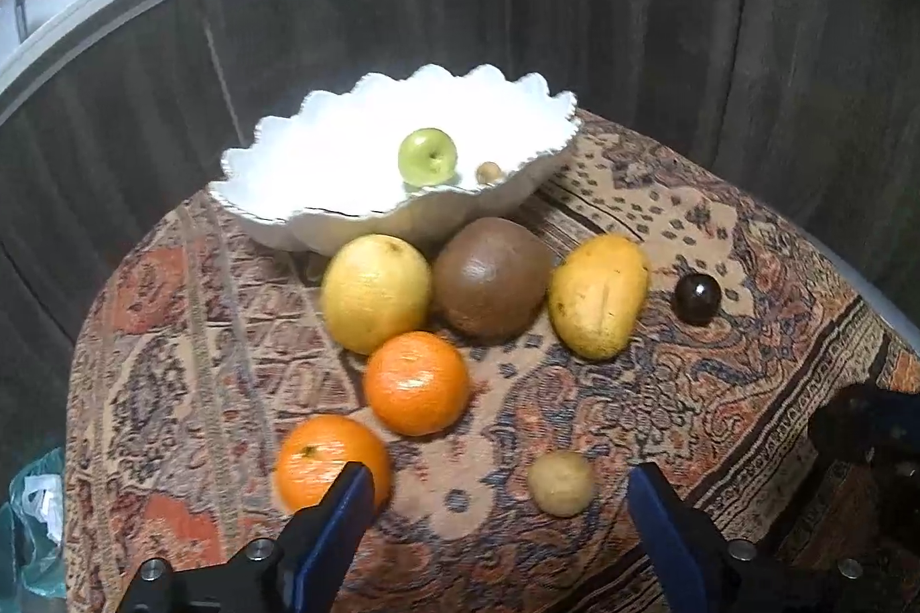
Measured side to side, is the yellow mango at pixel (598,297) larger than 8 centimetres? Nope.
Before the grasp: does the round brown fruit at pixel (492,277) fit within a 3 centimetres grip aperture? Nope.
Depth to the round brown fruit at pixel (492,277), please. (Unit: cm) 18.9
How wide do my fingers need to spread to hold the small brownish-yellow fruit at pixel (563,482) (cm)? 2.6
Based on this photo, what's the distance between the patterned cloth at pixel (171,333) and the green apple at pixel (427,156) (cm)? 22.7
